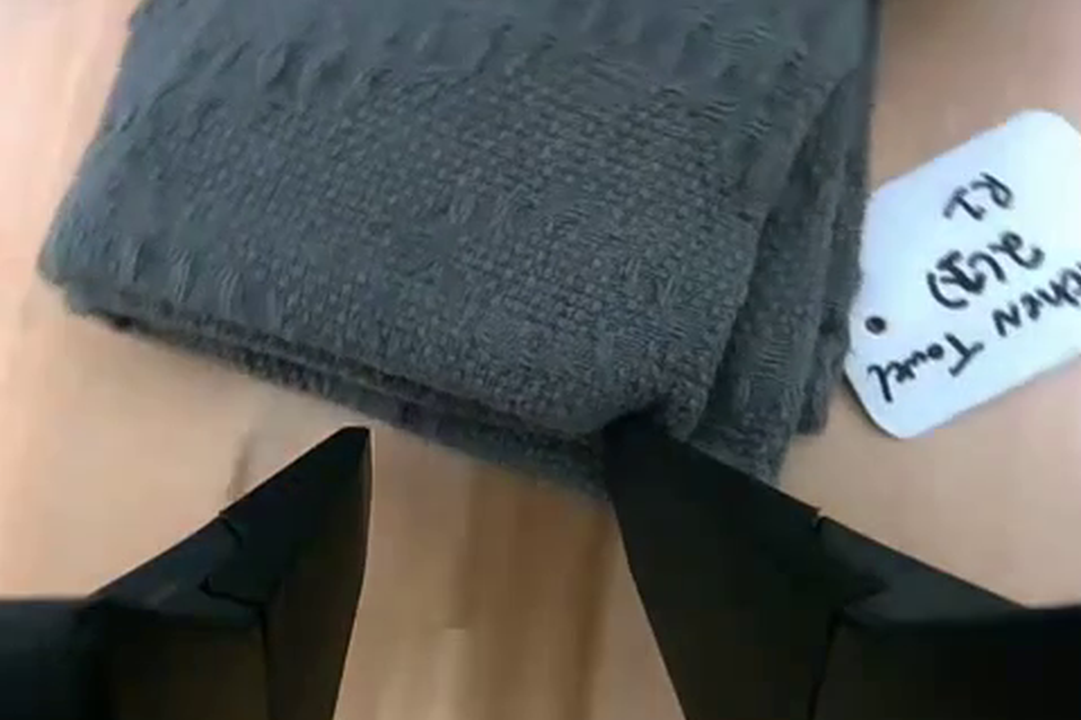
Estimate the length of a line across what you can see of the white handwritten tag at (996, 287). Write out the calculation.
Actual span: about 3.6 cm
Edges: (932, 158), (1040, 374)
Span in pixels = sqrt((1040 - 932)^2 + (374 - 158)^2) = 241 px
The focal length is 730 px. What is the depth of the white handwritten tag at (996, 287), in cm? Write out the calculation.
Depth = focal length * actual span / span in pixels = 730 * 3.6 / 241 = 10.9 cm
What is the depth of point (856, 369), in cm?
11.1
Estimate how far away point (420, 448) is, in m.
0.115
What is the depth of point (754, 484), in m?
0.083
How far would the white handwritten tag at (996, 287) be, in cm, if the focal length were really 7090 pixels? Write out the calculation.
Depth = focal length * actual span / span in pixels = 7090 * 3.6 / 241 = 105.9 cm
